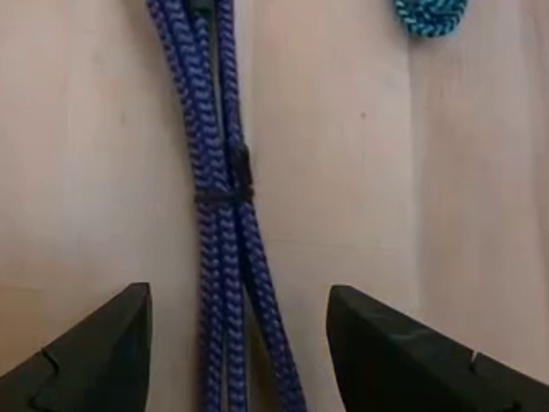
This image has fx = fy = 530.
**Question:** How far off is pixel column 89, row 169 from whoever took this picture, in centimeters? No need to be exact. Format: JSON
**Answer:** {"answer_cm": 10}

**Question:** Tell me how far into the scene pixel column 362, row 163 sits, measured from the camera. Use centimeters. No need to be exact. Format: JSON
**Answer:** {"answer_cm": 13}

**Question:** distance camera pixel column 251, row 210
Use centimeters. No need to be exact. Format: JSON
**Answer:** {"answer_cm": 11}

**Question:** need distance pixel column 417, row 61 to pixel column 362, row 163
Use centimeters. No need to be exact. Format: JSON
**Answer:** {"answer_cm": 3}

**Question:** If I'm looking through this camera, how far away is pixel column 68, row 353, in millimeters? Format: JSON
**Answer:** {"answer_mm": 70}

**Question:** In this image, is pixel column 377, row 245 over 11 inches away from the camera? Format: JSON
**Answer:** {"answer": false}

